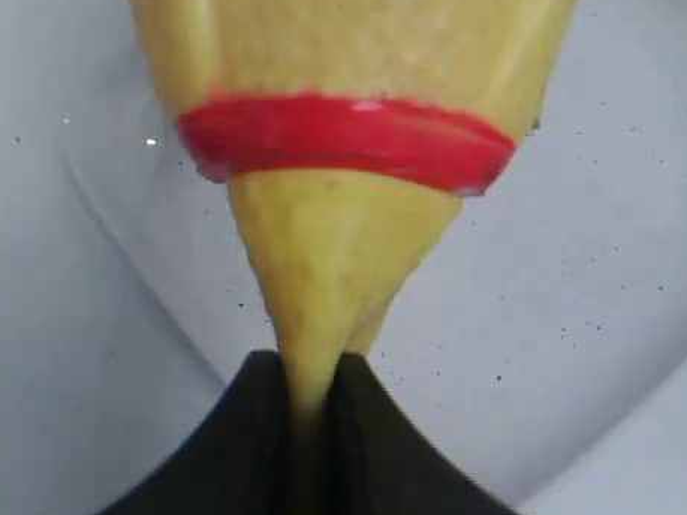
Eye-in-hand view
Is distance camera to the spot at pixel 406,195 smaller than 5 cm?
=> nope
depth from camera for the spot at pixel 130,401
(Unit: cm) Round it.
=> 27 cm
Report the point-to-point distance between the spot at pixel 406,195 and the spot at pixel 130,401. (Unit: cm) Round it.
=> 20 cm
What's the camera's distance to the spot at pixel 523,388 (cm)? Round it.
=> 26 cm
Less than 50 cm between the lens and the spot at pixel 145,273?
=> yep
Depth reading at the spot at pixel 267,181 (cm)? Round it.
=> 10 cm
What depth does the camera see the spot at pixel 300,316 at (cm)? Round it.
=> 10 cm
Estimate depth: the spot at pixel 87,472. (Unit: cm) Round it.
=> 27 cm
